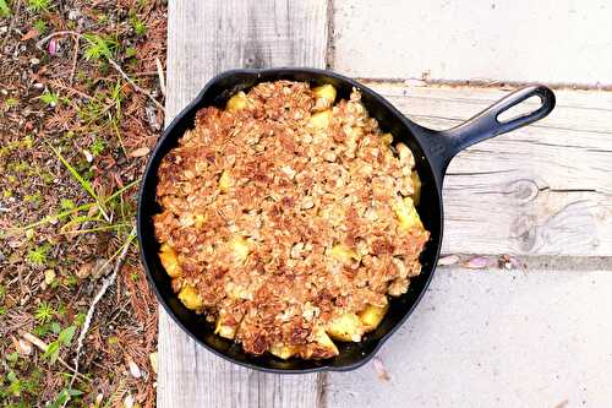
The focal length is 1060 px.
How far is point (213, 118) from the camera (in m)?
0.97
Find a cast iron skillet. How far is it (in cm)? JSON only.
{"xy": [429, 205], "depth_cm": 97.6}
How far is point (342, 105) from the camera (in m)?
0.97
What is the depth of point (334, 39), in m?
1.13
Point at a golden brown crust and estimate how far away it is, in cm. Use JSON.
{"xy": [287, 216], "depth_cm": 94.9}
